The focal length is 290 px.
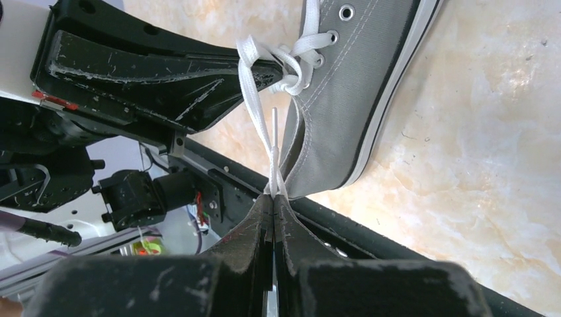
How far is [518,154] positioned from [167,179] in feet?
1.502

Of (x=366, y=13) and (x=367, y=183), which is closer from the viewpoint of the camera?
(x=366, y=13)

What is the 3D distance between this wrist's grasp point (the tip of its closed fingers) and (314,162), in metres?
0.074

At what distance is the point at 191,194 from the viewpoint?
1.622 ft

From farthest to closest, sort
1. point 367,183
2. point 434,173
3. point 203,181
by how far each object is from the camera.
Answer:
point 203,181 → point 367,183 → point 434,173

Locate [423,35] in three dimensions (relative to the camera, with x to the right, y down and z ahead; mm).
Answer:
(89, -78, 176)

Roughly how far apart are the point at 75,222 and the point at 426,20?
1.466 feet

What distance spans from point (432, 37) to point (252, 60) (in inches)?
4.60

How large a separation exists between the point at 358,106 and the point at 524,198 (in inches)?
4.42

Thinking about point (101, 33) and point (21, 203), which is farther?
point (21, 203)

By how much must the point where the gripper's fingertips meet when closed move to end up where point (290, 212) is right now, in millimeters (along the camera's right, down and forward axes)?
(8, 0, -37)

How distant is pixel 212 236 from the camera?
1.713ft

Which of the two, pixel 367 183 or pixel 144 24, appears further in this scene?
pixel 367 183

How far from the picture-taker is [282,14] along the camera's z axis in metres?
0.270

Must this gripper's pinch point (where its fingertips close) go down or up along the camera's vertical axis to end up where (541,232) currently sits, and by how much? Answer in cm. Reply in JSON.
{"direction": "down", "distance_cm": 2.2}

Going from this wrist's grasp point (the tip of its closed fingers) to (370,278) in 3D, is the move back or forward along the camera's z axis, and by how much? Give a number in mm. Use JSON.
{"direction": "back", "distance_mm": 117}

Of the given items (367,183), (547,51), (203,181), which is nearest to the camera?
(547,51)

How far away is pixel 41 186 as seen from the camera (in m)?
0.247

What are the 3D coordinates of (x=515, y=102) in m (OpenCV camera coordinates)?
(0.132, -0.033, 0.159)

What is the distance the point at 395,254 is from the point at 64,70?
273 millimetres

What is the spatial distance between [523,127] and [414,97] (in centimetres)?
6.5

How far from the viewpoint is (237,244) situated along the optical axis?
8.1 cm

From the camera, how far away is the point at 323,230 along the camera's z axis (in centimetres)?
31.2

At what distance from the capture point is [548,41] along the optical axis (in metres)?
0.144

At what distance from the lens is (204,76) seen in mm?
176

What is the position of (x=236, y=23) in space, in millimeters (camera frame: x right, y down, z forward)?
(-50, -156, 324)

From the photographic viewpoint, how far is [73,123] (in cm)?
20.2
